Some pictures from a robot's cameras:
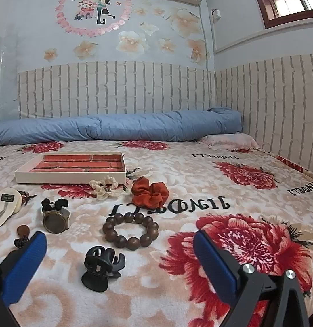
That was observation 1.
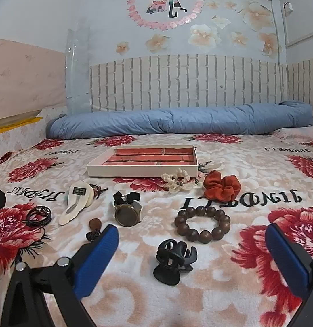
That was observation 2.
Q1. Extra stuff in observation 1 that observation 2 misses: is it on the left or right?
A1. Right

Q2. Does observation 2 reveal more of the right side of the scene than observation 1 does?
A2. No

